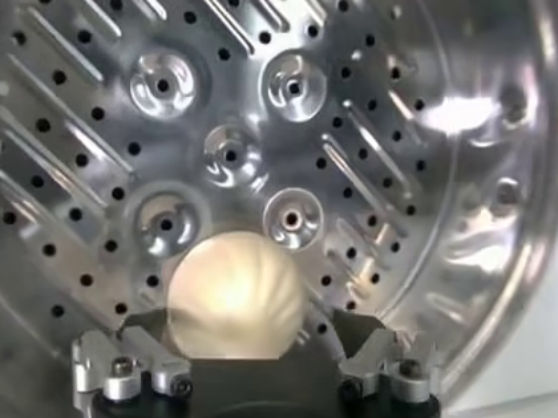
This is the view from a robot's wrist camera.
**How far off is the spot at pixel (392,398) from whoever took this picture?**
15.4 centimeters.

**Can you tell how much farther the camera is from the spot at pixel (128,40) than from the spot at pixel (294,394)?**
7.0 centimeters.

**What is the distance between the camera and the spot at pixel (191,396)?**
14.3 centimeters.

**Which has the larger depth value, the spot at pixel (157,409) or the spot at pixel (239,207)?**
The spot at pixel (239,207).

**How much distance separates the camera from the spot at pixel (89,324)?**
24.3 centimeters.

